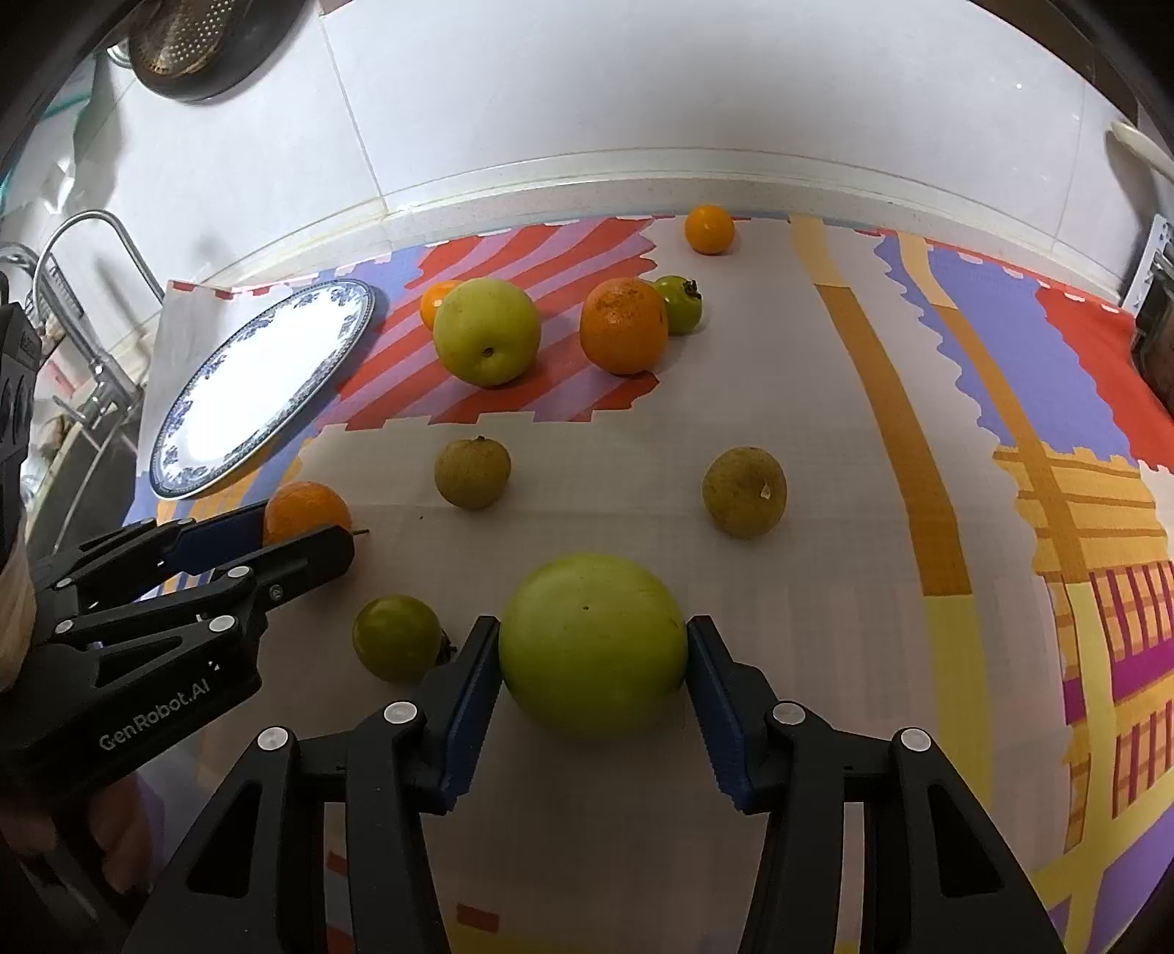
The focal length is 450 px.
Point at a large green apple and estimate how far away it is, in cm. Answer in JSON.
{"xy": [593, 650], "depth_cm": 9.1}
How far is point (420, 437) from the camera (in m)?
0.192
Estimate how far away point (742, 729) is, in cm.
6.9
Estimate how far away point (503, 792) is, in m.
0.110
